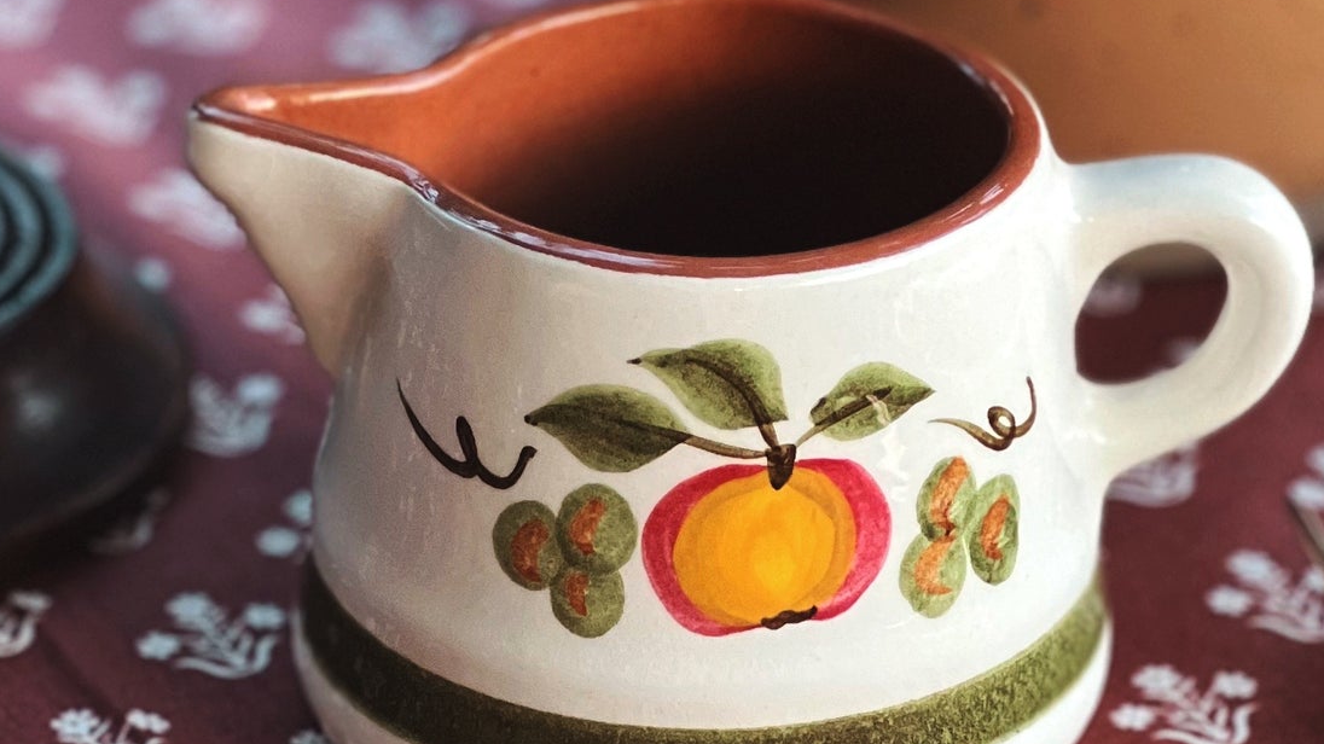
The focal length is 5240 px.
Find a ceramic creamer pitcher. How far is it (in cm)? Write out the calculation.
Position in the image: (718, 429)
Opposite edges: (332, 419), (1254, 400)
Apparent span = √((1254 − 332)² + (419 − 400)²) = 922 px
True span ≈ 10.6 cm
Depth = focal length × true span / apparent span = 5240 × 10.6 / 922 = 60.2 cm
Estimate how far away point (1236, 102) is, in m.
0.73
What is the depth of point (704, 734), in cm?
59.7
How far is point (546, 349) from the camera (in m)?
0.59
